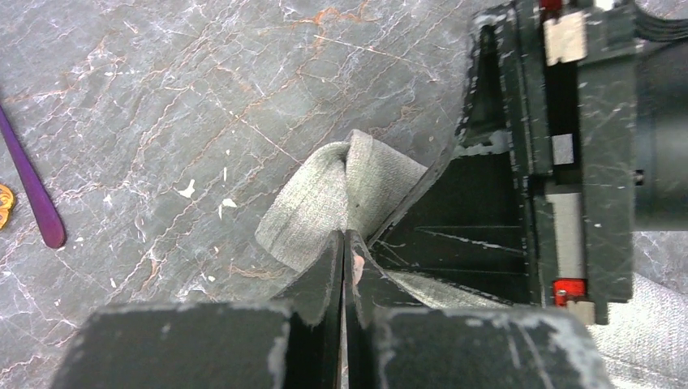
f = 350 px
[INFO] depth to the surface at 438,87 (cm): 21
[INFO] the surface at 395,24 observed depth (cm): 22
[INFO] the surface at 380,284 depth estimate (cm): 9
[INFO] the surface at 334,173 camera depth (cm): 17
[INFO] d(the surface at 49,305, the surface at 656,292) (cm): 32
[INFO] distance from camera to the surface at 656,292 (cm): 18
